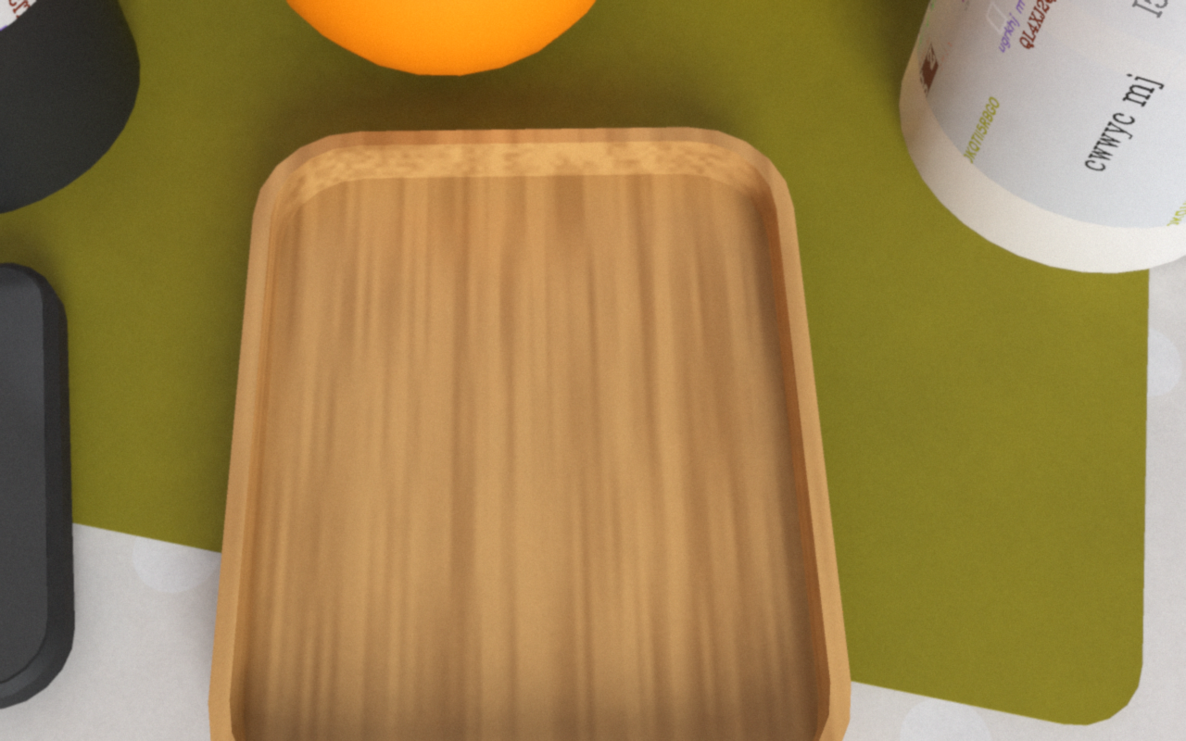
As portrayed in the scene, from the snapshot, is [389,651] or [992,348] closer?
[389,651]

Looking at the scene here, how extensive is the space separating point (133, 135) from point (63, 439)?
2.54 inches

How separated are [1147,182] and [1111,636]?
7.3 centimetres

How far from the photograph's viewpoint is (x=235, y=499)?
0.21m

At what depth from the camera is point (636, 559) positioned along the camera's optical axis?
0.706 ft

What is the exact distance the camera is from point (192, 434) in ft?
0.74

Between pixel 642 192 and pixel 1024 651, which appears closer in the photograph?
pixel 1024 651

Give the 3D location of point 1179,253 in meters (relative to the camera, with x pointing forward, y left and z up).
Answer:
(0.244, -0.106, 0.021)

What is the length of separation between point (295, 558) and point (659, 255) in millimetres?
82

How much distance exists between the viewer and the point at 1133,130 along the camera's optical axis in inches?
8.24

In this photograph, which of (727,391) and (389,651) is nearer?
(389,651)

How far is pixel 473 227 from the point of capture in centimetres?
24.3

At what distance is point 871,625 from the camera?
0.21m

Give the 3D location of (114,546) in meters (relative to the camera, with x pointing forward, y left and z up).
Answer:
(0.218, 0.077, -0.028)

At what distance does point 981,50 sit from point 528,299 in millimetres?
86

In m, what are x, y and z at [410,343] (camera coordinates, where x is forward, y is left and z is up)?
(0.232, 0.031, 0.005)

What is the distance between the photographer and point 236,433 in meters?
0.21

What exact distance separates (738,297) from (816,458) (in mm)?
37

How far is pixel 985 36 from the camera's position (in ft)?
0.71

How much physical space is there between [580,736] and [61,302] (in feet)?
0.38

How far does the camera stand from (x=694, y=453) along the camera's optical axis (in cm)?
22.4
